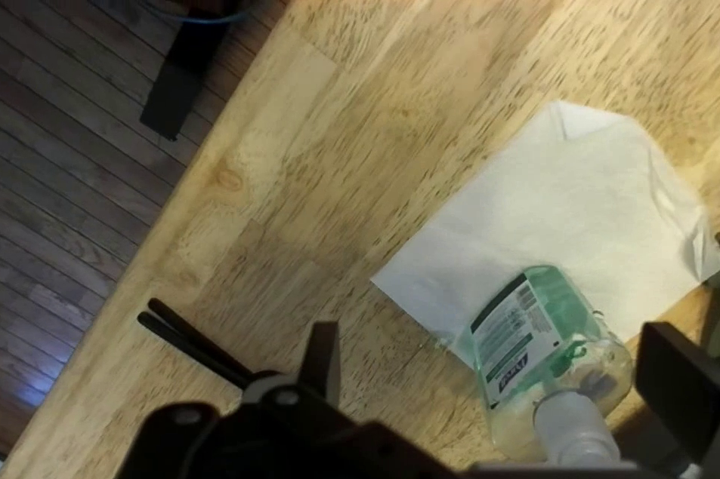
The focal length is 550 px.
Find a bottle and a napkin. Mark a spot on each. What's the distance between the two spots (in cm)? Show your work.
Bottle: at (552, 360), depth: about 23.7 cm
Napkin: at (579, 202), depth: about 31.3 cm
Difference in the image plane: about 8.7 cm
Depth difference = 31.3 - 23.7 = 7.6 cm
Total distance = sqrt(difference in the image plane^2 + depth difference^2) = sqrt(8.7^2 + 7.6^2) = 11.6 cm
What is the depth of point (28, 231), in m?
1.299
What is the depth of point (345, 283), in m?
0.337
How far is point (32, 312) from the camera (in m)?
1.377
